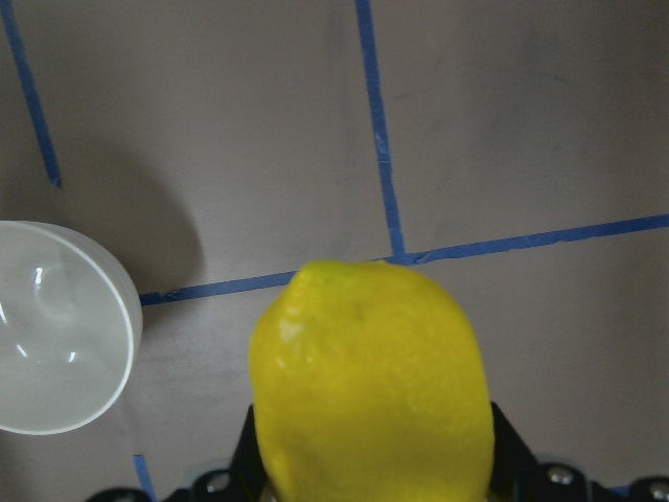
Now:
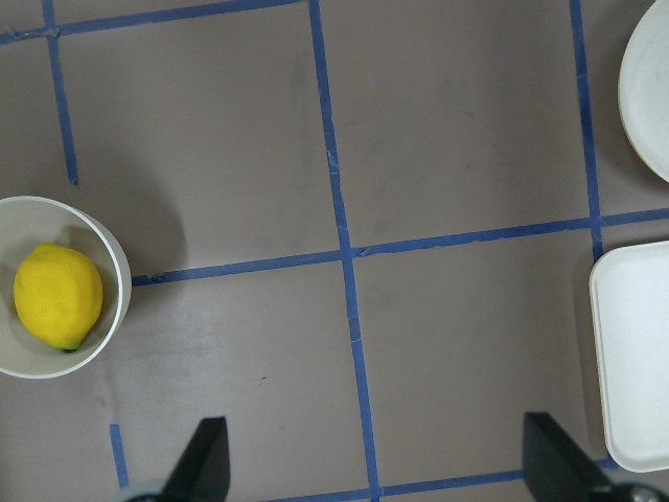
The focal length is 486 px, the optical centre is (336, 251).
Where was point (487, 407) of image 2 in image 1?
[563, 426]
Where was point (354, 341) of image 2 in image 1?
hidden
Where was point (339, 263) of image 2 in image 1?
hidden
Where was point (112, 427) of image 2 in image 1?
[136, 457]
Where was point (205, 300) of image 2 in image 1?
[231, 319]
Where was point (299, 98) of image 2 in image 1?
[337, 64]
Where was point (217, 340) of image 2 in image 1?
[248, 363]
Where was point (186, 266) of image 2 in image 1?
[205, 280]
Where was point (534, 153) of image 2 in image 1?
[644, 127]
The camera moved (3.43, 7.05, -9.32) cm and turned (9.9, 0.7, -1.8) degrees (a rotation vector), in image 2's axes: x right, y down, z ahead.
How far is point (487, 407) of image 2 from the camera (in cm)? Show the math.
Match in image 1: (563, 426)
Lens distortion: small
Corrected for the turn = (563, 426) rotated by (-9.9, -0.7, 1.8) degrees = (567, 535)
Parallax in y = 535 - 407 = 128 px
Pixels from centre = 535 - 251 = 284 px
Depth = (focal length × move down - pixels from centre × move ahead) / parallax = (486 × 7.05 - 284 × (-9.32)) / 128 = (3426.3 - (-2646.88)) / 128 = 6073.18 / 128 = 47.4 cm
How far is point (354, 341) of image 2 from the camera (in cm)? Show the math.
Match in image 1: hidden, so can't triangulate
Estimated depth ≈ 46.9 cm
